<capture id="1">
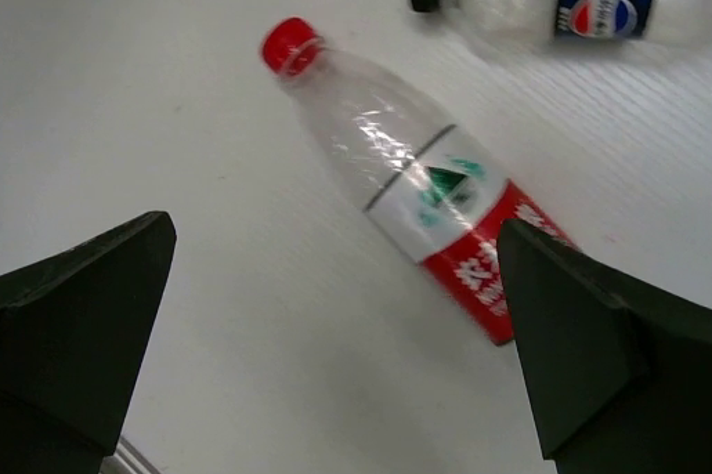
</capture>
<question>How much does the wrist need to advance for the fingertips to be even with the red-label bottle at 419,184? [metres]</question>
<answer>~0.074 m</answer>
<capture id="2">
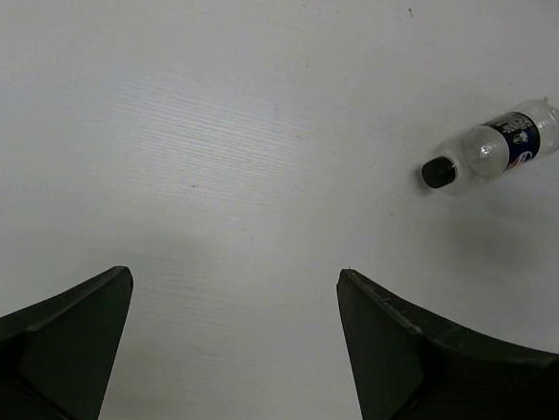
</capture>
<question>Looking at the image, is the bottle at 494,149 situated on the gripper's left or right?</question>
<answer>right</answer>
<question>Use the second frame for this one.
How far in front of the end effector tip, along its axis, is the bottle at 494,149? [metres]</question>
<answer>~0.219 m</answer>
